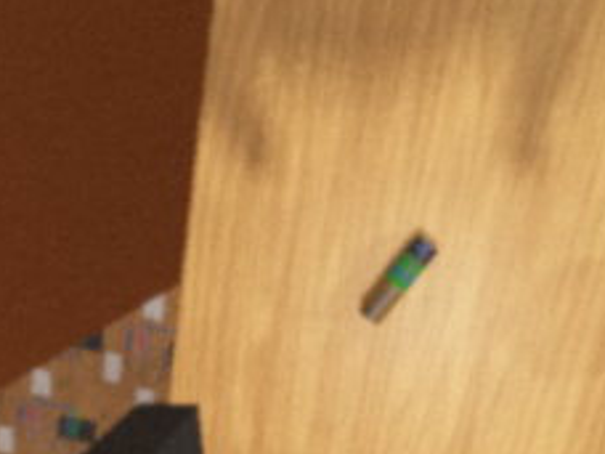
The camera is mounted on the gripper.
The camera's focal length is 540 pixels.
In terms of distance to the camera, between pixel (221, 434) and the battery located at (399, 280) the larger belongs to pixel (221, 434).
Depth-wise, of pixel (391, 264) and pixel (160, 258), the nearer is pixel (391, 264).
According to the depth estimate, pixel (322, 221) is 28.2 centimeters from the camera.
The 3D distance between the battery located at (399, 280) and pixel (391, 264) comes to 1.6 centimeters.
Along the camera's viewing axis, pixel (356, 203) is 27.8 centimeters out.
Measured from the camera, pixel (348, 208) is 27.9 centimeters away.
